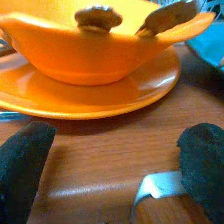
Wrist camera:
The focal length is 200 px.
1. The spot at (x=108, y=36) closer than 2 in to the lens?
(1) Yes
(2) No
(2) No
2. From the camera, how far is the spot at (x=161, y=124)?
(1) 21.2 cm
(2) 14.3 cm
(2) 14.3 cm
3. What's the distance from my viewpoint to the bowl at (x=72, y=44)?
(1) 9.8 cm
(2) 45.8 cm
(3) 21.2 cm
(1) 9.8 cm
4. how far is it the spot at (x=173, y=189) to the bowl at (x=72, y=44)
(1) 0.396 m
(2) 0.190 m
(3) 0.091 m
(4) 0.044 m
(3) 0.091 m
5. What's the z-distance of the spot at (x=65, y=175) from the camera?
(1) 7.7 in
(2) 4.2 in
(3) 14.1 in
(2) 4.2 in
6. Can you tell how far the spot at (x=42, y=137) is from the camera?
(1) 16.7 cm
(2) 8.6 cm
(2) 8.6 cm
